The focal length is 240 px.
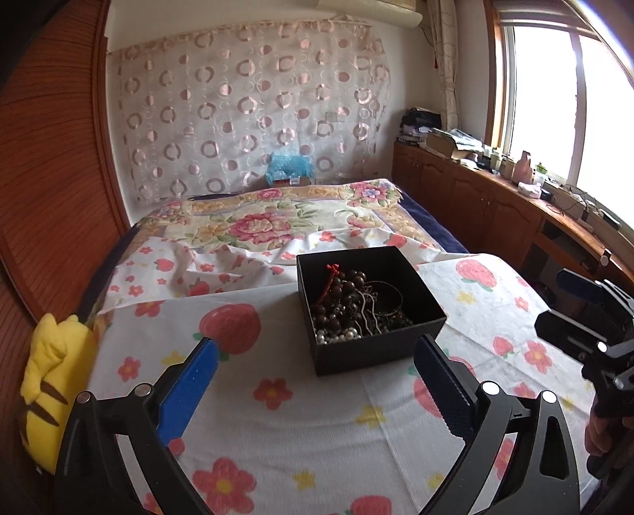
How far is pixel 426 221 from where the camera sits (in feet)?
3.591

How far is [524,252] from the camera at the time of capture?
3.180 ft

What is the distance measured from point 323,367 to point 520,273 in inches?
55.53

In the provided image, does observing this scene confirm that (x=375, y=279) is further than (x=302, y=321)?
Yes

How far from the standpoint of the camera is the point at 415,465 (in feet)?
0.469

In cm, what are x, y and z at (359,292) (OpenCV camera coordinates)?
(5.1, 2.7, 28.3)

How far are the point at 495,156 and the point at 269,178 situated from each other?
1777 mm

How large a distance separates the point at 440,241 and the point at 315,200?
66.3 centimetres

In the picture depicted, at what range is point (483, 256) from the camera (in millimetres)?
387

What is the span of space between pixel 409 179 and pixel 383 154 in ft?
1.164

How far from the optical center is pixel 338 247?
35.36 inches

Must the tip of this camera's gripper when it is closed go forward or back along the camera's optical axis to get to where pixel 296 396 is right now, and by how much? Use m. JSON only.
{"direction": "forward", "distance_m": 0.073}

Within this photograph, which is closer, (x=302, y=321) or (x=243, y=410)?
(x=243, y=410)

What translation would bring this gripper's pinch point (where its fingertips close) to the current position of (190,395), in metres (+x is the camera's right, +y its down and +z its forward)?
(-0.049, 0.014, -0.054)

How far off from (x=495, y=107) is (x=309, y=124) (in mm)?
1538

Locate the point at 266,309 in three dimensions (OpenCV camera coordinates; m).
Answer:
(-0.061, 0.049, 0.291)

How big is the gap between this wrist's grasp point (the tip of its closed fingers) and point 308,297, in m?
0.162

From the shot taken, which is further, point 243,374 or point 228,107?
point 228,107

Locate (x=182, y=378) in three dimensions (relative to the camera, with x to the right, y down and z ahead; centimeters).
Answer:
(-4.9, 4.0, 7.3)

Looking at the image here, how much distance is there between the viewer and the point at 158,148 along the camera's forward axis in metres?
1.485

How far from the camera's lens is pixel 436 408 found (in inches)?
7.28

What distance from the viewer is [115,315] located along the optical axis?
10.33 inches

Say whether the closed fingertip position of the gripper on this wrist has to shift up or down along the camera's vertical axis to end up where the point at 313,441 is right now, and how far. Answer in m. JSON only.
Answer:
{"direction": "down", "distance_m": 0.110}

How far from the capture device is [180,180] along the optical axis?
1.710 m

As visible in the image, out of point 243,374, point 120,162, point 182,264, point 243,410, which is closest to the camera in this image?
point 243,410

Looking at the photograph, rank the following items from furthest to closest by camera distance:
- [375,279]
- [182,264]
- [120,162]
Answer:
[120,162] → [182,264] → [375,279]

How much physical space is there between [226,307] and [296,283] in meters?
0.099
